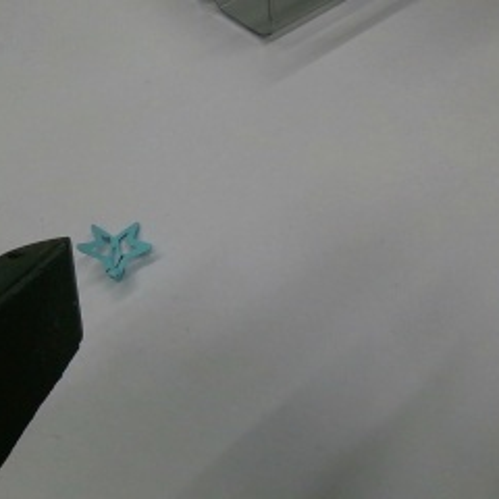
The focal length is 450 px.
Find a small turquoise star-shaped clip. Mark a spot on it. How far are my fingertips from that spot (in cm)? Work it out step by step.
Where the fingertips would meet: at (302, 279), depth ≈ 11.4 cm
Small turquoise star-shaped clip: at (107, 248), depth ≈ 17.7 cm
Forward = object depth - fingertip depth = 17.7 - 11.4 = 6.3 cm
Right of the fingertips ≈ -7.1 cm
Down from the fingertips ≈ -0.8 cm
Straight-line distance = √(forward² + right² + down²) = √(6.3² + (-7.1)² + (-0.8)²) = 9.5 cm
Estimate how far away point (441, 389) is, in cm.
13.8
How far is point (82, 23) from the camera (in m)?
0.27
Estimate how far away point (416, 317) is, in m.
0.15
